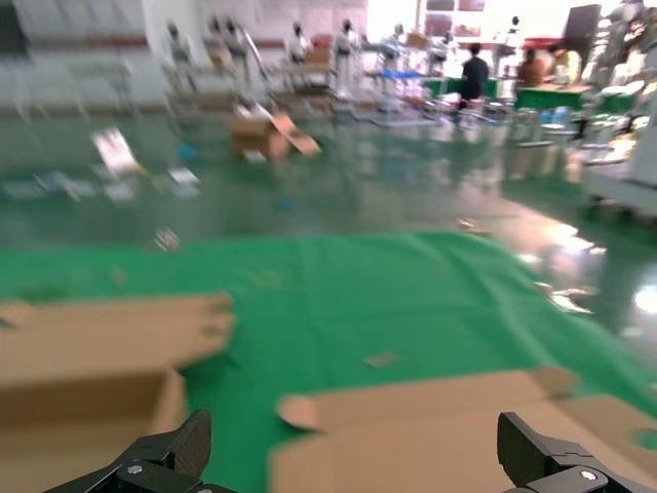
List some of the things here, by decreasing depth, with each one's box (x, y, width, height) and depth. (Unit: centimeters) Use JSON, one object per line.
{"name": "green covered table", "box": [423, 78, 76, 21], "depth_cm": 562.3}
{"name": "green covered table", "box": [515, 84, 118, 30], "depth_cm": 481.1}
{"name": "open brown cardboard box", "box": [229, 115, 91, 44], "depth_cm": 403.5}
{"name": "white paper sheet", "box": [92, 127, 48, 47], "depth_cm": 354.8}
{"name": "green covered table", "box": [0, 232, 657, 261], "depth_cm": 55.6}
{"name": "open brown cardboard box", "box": [0, 295, 234, 198], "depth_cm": 37.5}
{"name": "open brown cardboard box", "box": [271, 368, 386, 125], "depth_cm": 35.8}

